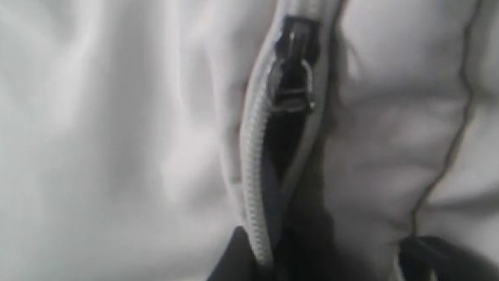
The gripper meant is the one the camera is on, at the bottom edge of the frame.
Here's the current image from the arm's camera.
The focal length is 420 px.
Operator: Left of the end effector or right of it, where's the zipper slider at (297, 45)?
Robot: right
